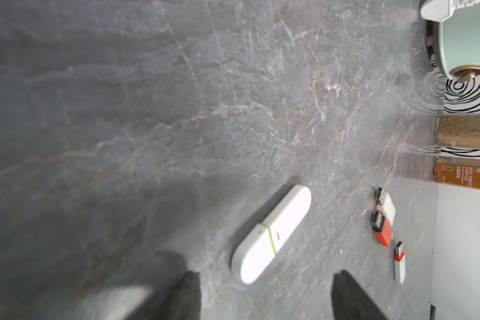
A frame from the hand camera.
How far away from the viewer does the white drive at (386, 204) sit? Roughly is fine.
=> 26 centimeters
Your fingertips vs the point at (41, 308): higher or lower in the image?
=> higher
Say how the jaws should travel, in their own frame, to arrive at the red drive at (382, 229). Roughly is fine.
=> 12 centimeters right, 10 centimeters down, 12 centimeters forward
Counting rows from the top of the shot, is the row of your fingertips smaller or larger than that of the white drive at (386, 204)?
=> larger
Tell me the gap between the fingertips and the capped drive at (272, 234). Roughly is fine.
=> 3 centimeters
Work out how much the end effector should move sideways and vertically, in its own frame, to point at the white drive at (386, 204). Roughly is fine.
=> 12 centimeters right, 8 centimeters down
